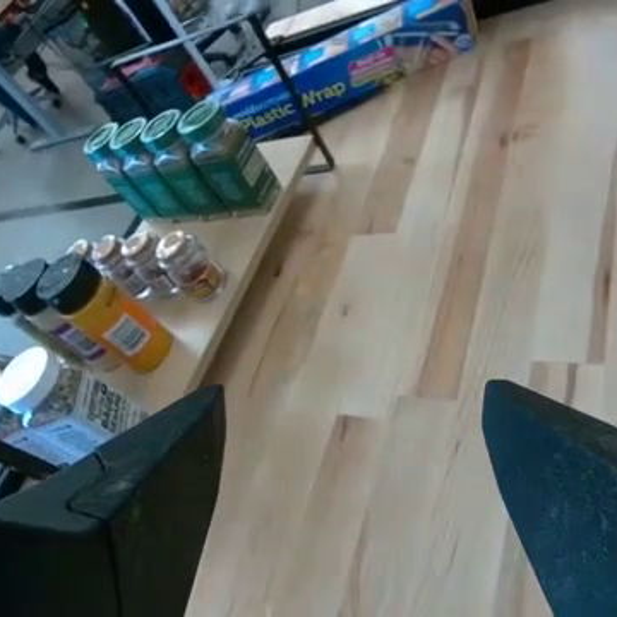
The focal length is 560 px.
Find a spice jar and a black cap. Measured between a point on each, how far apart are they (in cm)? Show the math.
Spice jar: pixel (139, 249), depth: about 49.4 cm
Black cap: pixel (71, 281), depth: about 41.0 cm
Difference across the image: about 4.3 cm
Depth difference = 49.4 - 41.0 = 8.4 cm
Distance = sqrt(difference across the image^2 + depth difference^2) = sqrt(4.3^2 + 8.4^2) = 9.4 cm
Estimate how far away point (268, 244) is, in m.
0.525
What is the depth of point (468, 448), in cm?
35.5
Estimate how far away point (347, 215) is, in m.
0.549
